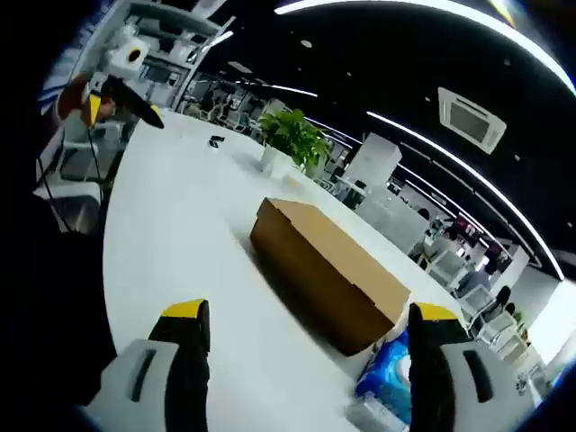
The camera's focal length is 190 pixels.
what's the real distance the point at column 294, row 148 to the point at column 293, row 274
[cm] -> About 62.4 cm
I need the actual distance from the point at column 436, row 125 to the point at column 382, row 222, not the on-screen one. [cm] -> About 285.0 cm
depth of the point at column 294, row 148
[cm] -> About 77.8 cm
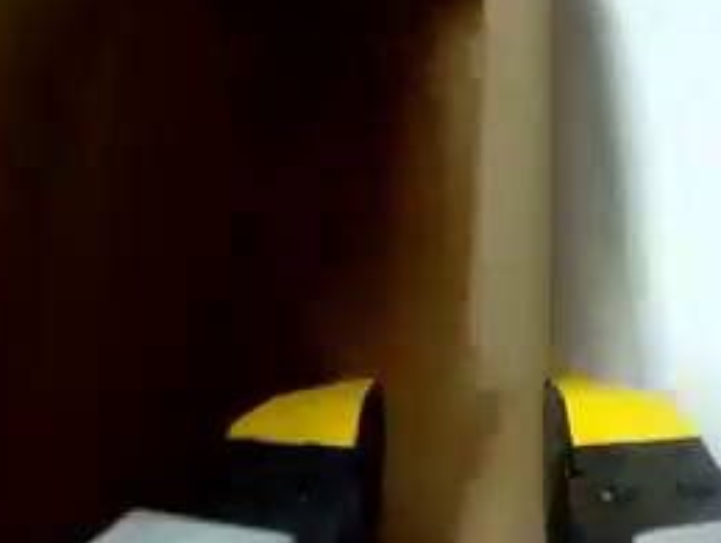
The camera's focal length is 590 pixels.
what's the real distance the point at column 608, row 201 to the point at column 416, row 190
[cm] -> About 7.3 cm
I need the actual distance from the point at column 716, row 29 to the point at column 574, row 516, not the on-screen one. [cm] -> About 19.7 cm
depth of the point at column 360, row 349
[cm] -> About 21.9 cm
